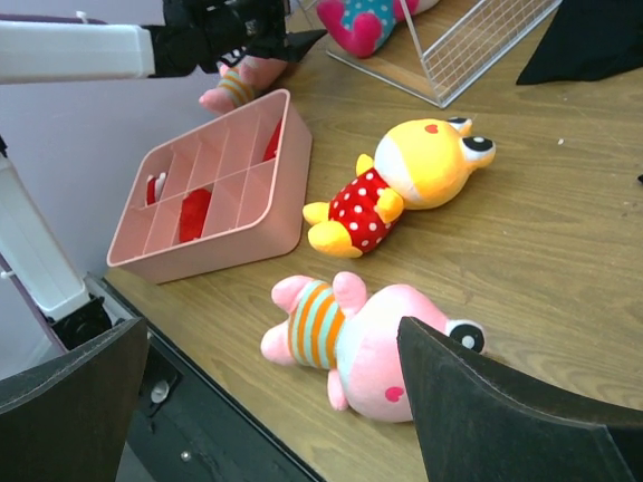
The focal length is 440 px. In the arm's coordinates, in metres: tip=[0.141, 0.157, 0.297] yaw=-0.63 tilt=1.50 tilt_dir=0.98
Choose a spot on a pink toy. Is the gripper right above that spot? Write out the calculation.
Pink toy: pixel (338, 331)
Spot straight below the gripper: (474, 466)
Gap right in the image ~ -0.075 m
Gap up in the image ~ 0.111 m
Image right, in the arm's axes = (cos(yaw), sin(yaw)) = (cos(-0.63), sin(-0.63)) = (0.808, -0.589)
Image up, in the arm's axes = (-sin(yaw), cos(yaw)) = (0.589, 0.808)
Move = gap right * image right + gap up * image up = -0.075 * (0.808, -0.589) + 0.111 * (0.589, 0.808) = (0.005, 0.134) m
Goal = tip + move = (0.141, 0.157) + (0.005, 0.134) = (0.146, 0.291) m
Length of the move = sqrt(0.005**2 + 0.134**2) = 0.134 m
Lined up (within 0.02 m)? 0.134 >= 0.02, so no
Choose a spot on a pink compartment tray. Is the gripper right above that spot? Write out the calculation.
Pink compartment tray: pixel (275, 183)
Spot straight below the gripper: (474, 466)
Gap right in the image ~ -0.132 m
Gap up in the image ~ 0.316 m
Image right, in the arm's axes = (cos(yaw), sin(yaw)) = (cos(-0.63), sin(-0.63)) = (0.808, -0.589)
Image up, in the arm's axes = (-sin(yaw), cos(yaw)) = (0.589, 0.808)
Move = gap right * image right + gap up * image up = -0.132 * (0.808, -0.589) + 0.316 * (0.589, 0.808) = (0.079, 0.333) m
Goal = tip + move = (0.141, 0.157) + (0.079, 0.333) = (0.220, 0.490) m
Length of the move = sqrt(0.079**2 + 0.333**2) = 0.342 m
Lined up (within 0.02 m)? 0.342 >= 0.02, so no
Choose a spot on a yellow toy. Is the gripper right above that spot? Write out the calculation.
Yellow toy: pixel (425, 161)
Spot straight below the gripper: (474, 466)
Gap right in the image ~ 0.038 m (as if seen from straight overhead; perspective puts the point's pixel left of the landing spot)
Gap up in the image ~ 0.255 m
Image right, in the arm's axes = (cos(yaw), sin(yaw)) = (cos(-0.63), sin(-0.63)) = (0.808, -0.589)
Image up, in the arm's axes = (-sin(yaw), cos(yaw)) = (0.589, 0.808)
Move = gap right * image right + gap up * image up = 0.038 * (0.808, -0.589) + 0.255 * (0.589, 0.808) = (0.181, 0.184) m
Goal = tip + move = (0.141, 0.157) + (0.181, 0.184) = (0.322, 0.341) m
Length of the move = sqrt(0.181**2 + 0.184**2) = 0.258 m
Lined up (within 0.02 m)? 0.258 >= 0.02, so no
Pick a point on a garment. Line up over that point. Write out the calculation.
Garment: pixel (354, 205)
Spot straight below the gripper: (474, 466)
Gap right in the image ~ -0.044 m
Gap up in the image ~ 0.250 m
Image right, in the arm's axes = (cos(yaw), sin(yaw)) = (cos(-0.63), sin(-0.63)) = (0.808, -0.589)
Image up, in the arm's axes = (-sin(yaw), cos(yaw)) = (0.589, 0.808)
Move = gap right * image right + gap up * image up = -0.044 * (0.808, -0.589) + 0.250 * (0.589, 0.808) = (0.112, 0.228) m
Goal = tip + move = (0.141, 0.157) + (0.112, 0.228) = (0.253, 0.385) m
Length of the move = sqrt(0.112**2 + 0.228**2) = 0.254 m
Lined up already (within 0.02 m)? 0.254 >= 0.02, so no
